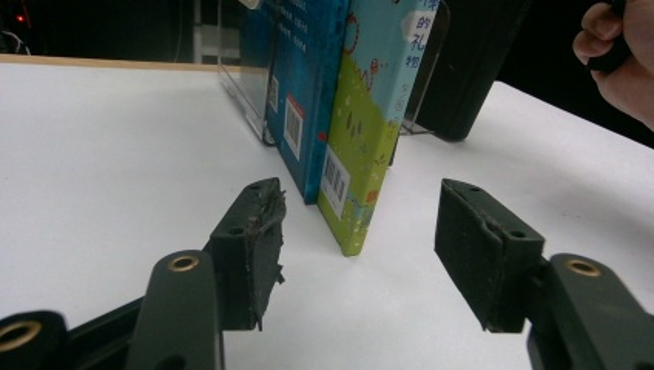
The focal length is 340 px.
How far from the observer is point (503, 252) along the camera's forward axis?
0.071m

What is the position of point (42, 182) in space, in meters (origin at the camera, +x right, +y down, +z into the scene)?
(-0.162, -0.002, 0.188)

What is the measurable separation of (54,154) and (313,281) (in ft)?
0.600

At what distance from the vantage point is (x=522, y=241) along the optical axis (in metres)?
0.070

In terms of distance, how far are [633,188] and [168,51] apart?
64.80 inches

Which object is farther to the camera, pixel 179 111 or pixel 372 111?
pixel 179 111

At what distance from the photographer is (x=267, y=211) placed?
8.4cm

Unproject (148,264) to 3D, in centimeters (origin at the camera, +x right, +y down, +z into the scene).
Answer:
(-8.5, 3.7, 15.7)

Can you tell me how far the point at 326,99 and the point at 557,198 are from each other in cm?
24.8

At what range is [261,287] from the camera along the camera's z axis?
0.078m

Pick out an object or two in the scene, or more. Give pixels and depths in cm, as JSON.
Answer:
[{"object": "bookend", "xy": [246, 99], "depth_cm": 29.7}, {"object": "blue book", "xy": [301, 85], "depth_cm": 19.8}, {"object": "green book", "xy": [370, 116], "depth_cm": 14.8}]

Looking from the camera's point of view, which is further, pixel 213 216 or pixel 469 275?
pixel 213 216

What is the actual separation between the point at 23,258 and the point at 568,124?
630 mm

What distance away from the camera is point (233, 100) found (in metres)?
0.329

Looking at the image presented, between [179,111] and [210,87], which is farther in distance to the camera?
[210,87]

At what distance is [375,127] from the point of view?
14.6cm

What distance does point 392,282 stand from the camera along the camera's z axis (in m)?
0.180

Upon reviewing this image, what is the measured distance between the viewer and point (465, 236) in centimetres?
8.7
